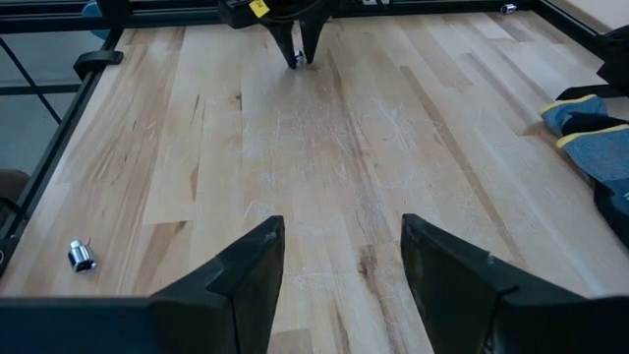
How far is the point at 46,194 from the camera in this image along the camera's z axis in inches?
11.80

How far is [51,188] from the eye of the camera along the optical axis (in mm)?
304

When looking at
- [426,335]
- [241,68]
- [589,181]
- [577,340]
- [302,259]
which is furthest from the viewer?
[241,68]

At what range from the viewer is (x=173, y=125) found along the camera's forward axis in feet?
1.203

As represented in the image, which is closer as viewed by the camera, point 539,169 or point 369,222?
point 369,222

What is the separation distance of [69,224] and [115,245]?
0.052m

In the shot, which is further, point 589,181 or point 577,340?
point 589,181

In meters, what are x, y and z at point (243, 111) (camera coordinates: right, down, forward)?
(-0.084, -0.079, 0.385)

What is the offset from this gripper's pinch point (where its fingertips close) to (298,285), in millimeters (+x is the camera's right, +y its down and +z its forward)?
(-22, 65, 138)

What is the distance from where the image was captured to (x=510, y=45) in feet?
1.642

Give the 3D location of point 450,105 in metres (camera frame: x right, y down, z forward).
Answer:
(0.172, -0.090, 0.399)

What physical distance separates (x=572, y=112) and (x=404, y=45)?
0.243 meters

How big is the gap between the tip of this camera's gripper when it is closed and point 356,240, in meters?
0.171

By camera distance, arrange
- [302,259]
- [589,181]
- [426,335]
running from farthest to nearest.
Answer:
[589,181]
[302,259]
[426,335]

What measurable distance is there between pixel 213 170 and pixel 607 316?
31.4 centimetres

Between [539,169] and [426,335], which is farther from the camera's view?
[539,169]

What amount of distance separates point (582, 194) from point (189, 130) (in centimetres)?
41.4

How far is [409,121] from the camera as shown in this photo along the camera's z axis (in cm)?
37.8

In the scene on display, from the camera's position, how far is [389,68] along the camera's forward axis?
452 mm

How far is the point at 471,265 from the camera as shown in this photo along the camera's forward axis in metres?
0.070

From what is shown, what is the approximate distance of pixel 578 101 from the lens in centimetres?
36.1

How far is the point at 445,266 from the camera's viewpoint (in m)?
0.078

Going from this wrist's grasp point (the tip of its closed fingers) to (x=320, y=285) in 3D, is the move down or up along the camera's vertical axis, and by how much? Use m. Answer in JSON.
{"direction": "down", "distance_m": 0.065}

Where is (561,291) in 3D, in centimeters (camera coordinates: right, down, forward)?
(4.8, 2.2, 6.1)

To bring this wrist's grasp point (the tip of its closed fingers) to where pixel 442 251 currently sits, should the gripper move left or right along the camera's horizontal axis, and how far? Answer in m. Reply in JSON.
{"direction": "right", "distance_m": 0.022}

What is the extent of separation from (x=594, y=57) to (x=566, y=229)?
362 mm

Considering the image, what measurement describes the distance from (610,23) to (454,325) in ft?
2.398
